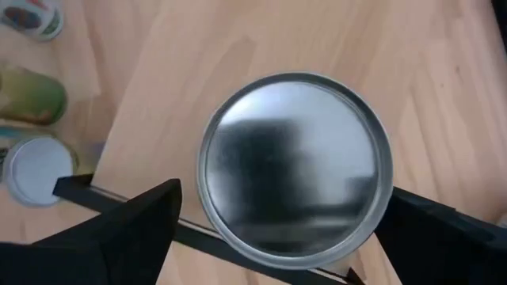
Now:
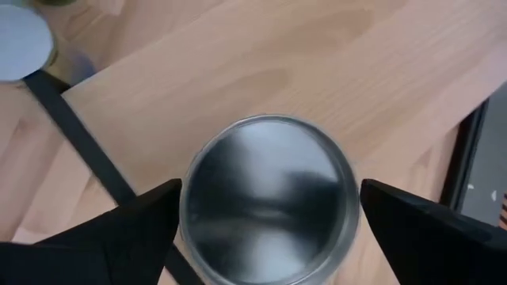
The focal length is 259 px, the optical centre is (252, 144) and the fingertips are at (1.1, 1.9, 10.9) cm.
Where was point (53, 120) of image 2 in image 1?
[93, 210]
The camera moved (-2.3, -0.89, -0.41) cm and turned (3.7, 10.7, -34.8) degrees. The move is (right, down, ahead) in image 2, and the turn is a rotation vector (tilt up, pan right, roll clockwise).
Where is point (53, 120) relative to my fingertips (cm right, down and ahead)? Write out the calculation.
Same point in image 1: (93, 210)
Lens distortion: small
Without the rotation = (93, 210) rotated by (-3.7, -10.7, 34.8) degrees = (1, 102)
Shift in x = 1 - 53 = -52 px
Pixels from centre = 1 - 252 = -251 px
Depth = (focal length * move right - pixels from centre * move ahead) / shift = (259 * (-2.3) - (-251) * (-0.41)) / (-52) = (-595.7 - 102.91) / (-52) = -698.61 / (-52) = 13.4 cm
Right of the camera = (x - centre x) * depth / focal length = (53 - 252) * 13.4 / 259 = -10.3 cm
Down from the camera = (y - centre y) * depth / focal length = (120 - 144) * 13.4 / 259 = -1.2 cm
Offset = (right, down, depth) - fingertips = (-10.3, -1.2, 13.4) - (1.1, 1.9, 10.9) = (-11.4, -3.1, 2.5) cm
Is that point where the fingertips would close? no
